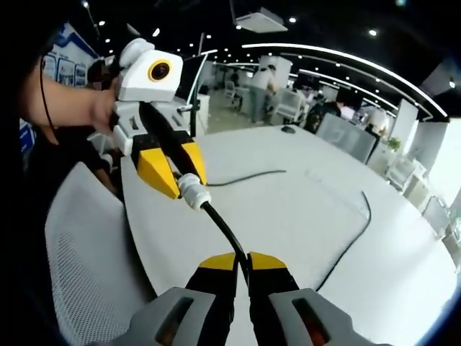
Width of the gland near <191, 192> please. I need it in centimetres.
Answer: 1.7 cm
Find the distance between the gland near <191, 192> and the camera.
A. 10.7 cm
B. 5.4 cm
Answer: A. 10.7 cm
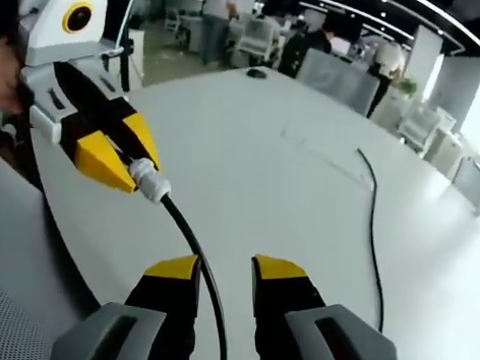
Find the distance between the gland near <151, 181> and the camera.
A. 13.3 cm
B. 2.5 cm
C. 4.4 cm
D. 7.6 cm
Answer: A. 13.3 cm
